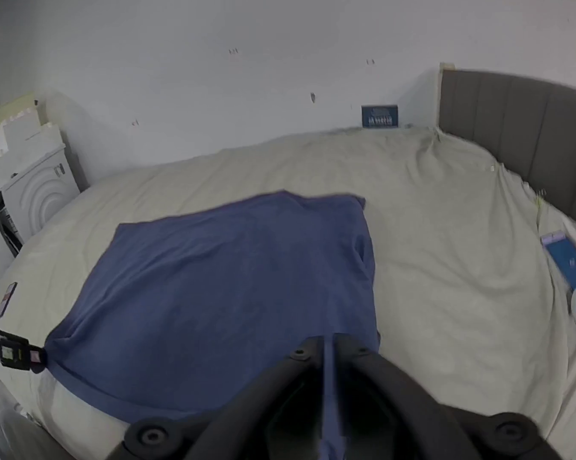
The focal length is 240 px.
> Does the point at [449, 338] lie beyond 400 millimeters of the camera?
no
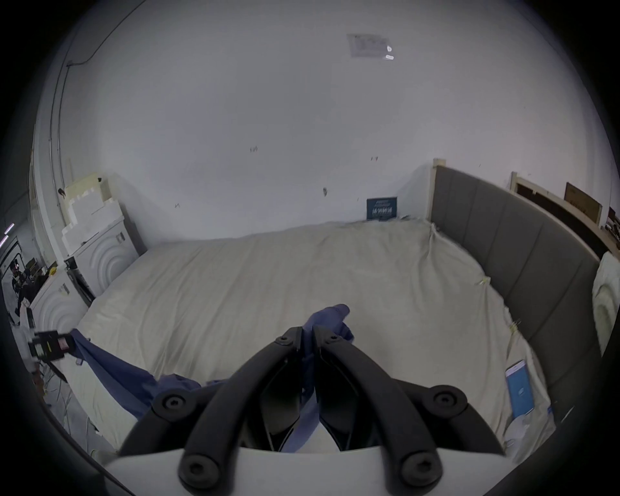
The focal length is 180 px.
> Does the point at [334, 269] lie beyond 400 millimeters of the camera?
yes
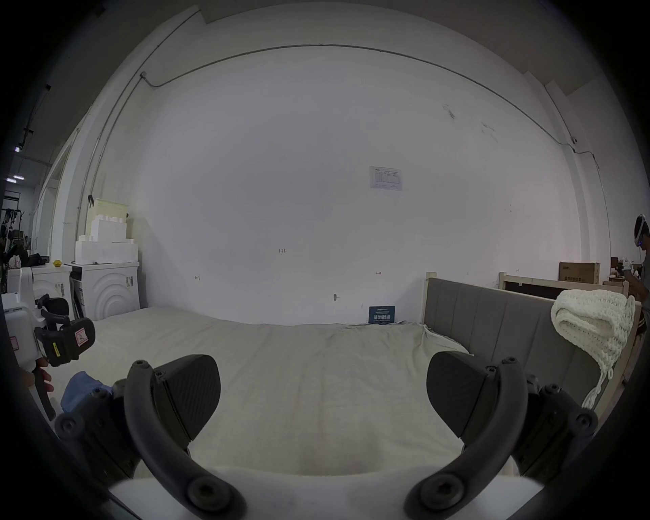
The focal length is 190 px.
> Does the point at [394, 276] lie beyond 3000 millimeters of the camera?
no
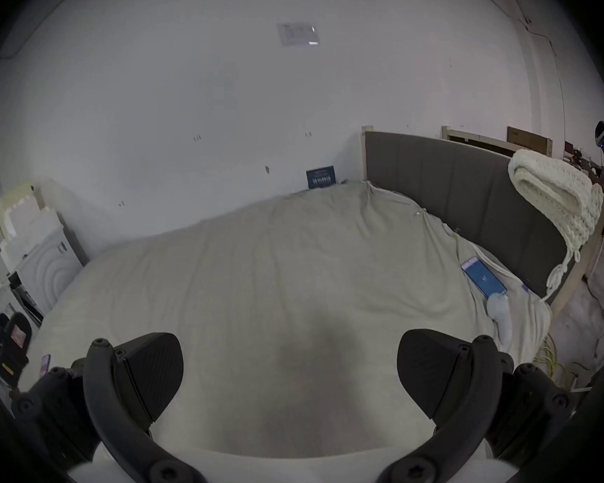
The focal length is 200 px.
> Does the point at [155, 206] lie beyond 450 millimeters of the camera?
yes
